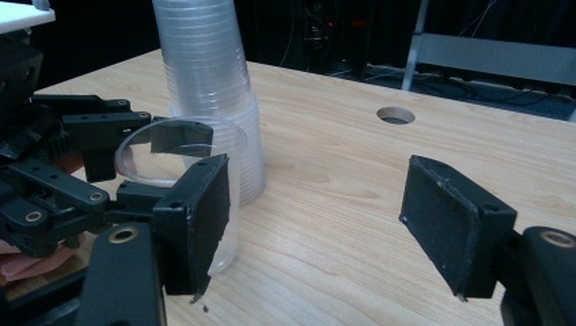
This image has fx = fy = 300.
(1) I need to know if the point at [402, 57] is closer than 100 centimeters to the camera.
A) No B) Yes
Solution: A) No
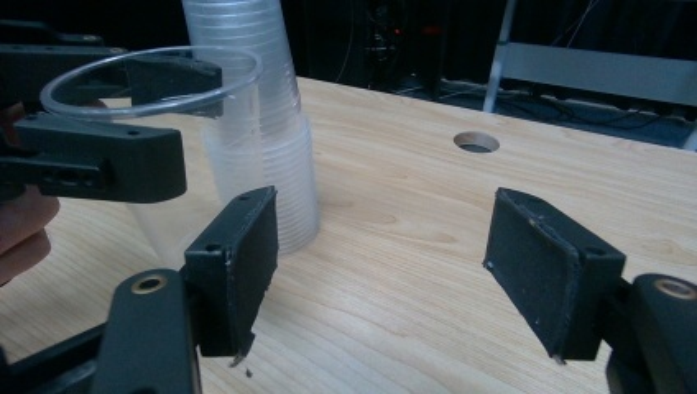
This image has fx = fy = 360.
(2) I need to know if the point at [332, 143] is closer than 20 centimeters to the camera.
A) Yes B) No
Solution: B) No
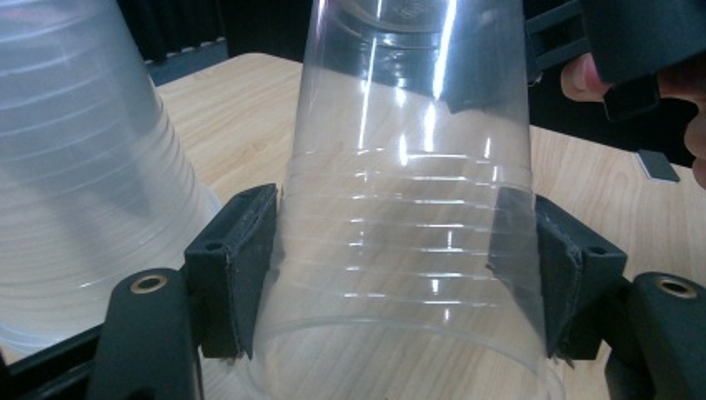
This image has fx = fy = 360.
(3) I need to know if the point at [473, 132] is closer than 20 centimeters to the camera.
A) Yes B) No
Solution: A) Yes
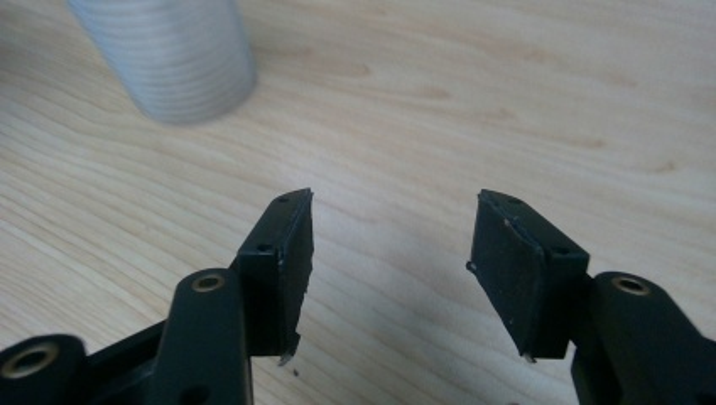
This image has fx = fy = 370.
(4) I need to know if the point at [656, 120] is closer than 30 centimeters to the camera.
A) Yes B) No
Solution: A) Yes
